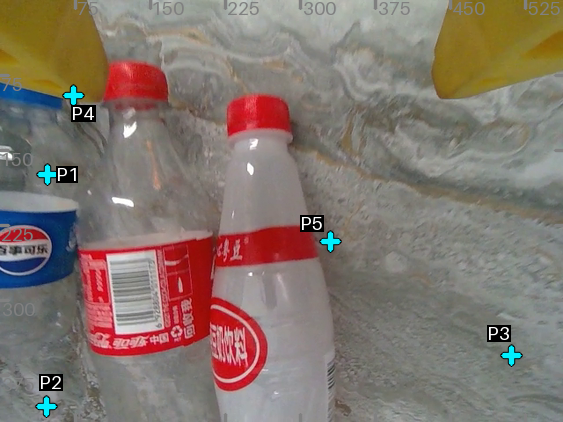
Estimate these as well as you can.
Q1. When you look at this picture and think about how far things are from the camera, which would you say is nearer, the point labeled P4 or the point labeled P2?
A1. the point labeled P4

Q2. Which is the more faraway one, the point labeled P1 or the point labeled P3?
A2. the point labeled P1

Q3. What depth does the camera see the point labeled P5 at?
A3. 17.5 cm

